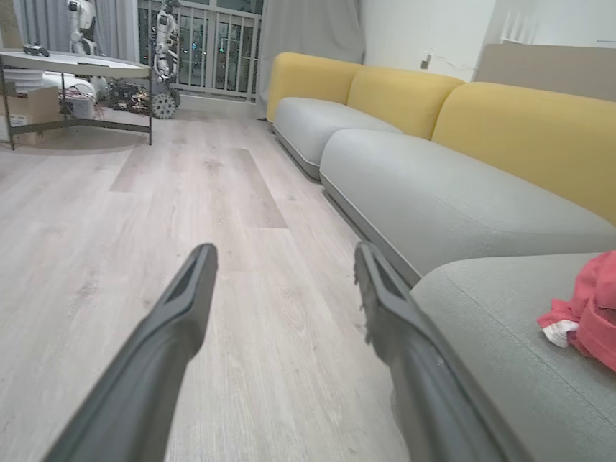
The nearer to the camera, of the spot at pixel column 381, row 81 and the spot at pixel column 525, row 218, is the spot at pixel column 525, row 218.
Comparing the spot at pixel column 250, row 181 and the spot at pixel column 461, row 49, the more distant object is the spot at pixel column 461, row 49.
The spot at pixel column 461, row 49 lies at a distance from the spot at pixel column 381, row 81 of about 1.7 ft.
The spot at pixel column 399, row 122 and the spot at pixel column 525, row 218 sit about 4.6 ft from each other.
Looking through the camera, the spot at pixel column 364, row 354 is about 2.9 ft away.
As far as I can tell, the spot at pixel column 399, row 122 is 7.1 ft from the camera.
Relative to the camera, the spot at pixel column 98, row 220 sits at a depth of 4.0 ft.
The spot at pixel column 364, row 354 and the spot at pixel column 98, row 220 sit about 3.3 ft from each other.
